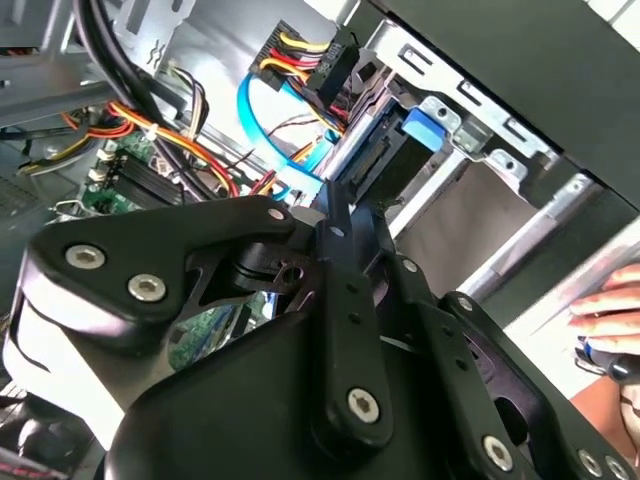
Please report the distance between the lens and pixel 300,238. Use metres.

0.117 metres or so.

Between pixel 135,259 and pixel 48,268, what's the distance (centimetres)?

It's about 1.4 centimetres.

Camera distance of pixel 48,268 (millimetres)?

Looks like 65 millimetres.

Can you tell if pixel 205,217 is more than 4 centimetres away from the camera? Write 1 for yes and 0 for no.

1

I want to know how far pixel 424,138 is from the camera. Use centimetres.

It's about 15.4 centimetres away.

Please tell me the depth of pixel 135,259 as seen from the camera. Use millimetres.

75 millimetres or so.

